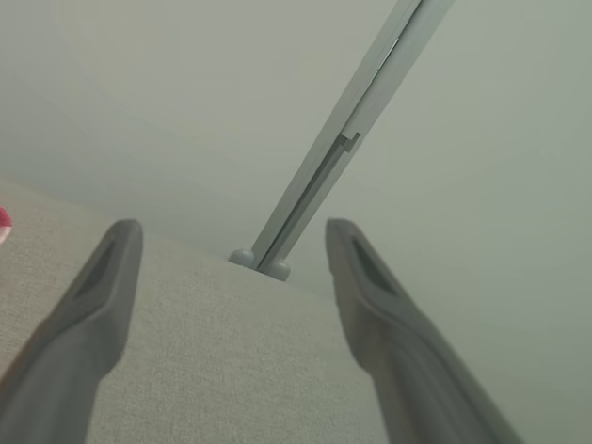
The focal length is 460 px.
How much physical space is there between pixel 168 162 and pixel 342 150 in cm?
27.2

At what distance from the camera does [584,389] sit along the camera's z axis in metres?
1.11

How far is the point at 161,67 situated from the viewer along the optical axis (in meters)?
0.60

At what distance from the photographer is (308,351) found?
1.351ft

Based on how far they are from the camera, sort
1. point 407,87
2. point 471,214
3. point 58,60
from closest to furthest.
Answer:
point 58,60
point 407,87
point 471,214

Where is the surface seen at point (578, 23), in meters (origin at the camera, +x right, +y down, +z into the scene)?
(0.426, -0.301, 0.709)

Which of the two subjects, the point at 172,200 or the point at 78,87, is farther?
the point at 172,200

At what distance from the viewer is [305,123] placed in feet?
2.28

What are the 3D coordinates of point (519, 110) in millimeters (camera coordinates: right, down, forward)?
(354, -179, 762)

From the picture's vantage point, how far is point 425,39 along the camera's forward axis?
67.9 cm

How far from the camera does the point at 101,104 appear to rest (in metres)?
0.60

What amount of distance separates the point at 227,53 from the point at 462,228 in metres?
0.51

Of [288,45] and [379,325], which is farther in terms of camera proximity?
[288,45]

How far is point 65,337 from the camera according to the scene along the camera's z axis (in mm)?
73

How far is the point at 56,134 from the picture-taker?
60.7 cm

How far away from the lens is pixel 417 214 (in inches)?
32.35

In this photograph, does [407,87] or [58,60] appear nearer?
[58,60]

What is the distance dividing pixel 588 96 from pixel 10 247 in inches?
33.27

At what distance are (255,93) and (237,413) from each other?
0.46 meters

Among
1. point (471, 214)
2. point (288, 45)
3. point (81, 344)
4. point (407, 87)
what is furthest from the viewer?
point (471, 214)

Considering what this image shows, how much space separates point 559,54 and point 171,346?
2.379ft

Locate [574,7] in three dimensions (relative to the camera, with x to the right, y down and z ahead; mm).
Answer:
(415, -320, 696)

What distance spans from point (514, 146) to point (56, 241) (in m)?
0.72
